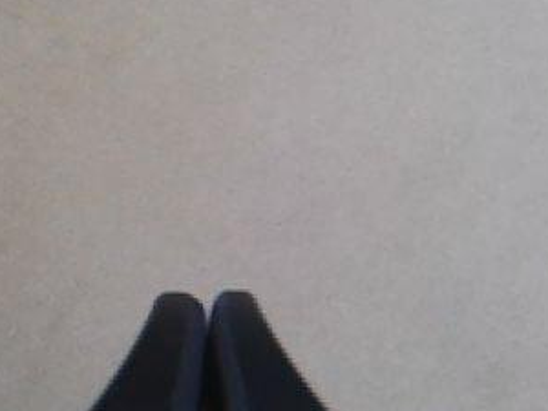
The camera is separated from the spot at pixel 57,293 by 10.1 in.
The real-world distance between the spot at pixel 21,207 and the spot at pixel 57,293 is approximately 1.2 in.
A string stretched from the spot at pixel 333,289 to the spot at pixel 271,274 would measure 0.7 in.
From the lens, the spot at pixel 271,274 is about 10.4 in away.
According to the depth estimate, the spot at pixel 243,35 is 12.0 in from the camera.
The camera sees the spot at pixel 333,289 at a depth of 10.4 in.
